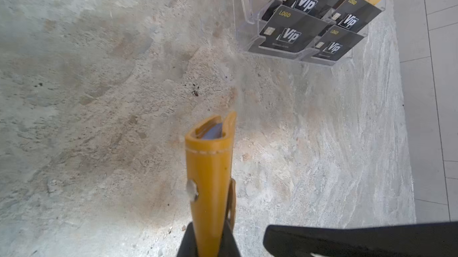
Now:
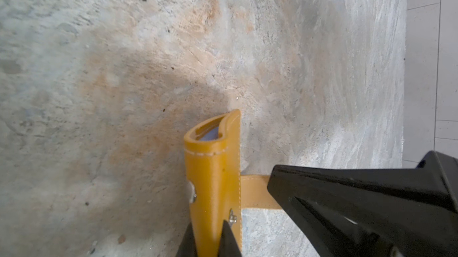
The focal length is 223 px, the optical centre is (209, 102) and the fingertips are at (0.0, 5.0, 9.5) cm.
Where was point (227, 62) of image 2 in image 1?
[242, 123]
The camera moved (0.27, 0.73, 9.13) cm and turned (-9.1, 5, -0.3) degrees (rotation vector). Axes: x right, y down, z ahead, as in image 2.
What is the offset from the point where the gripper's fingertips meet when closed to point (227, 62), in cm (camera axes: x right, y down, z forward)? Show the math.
Match in image 1: (242, 123)
Lens distortion: small, but non-square pixels can throw off triangulation
Depth ~ 13.6 cm
Right of the camera = (x - centre x) * depth / focal length = (227 - 209) * 13.6 / 223 = 1.1 cm
Down from the camera = (y - centre y) * depth / focal length = (62 - 102) * 13.6 / 223 = -2.4 cm
Offset = (right, down, depth) - fingertips = (1.1, -2.4, 13.6) - (0.0, 5.0, 9.5) = (1.1, -7.4, 4.1) cm
Between the fingers? no
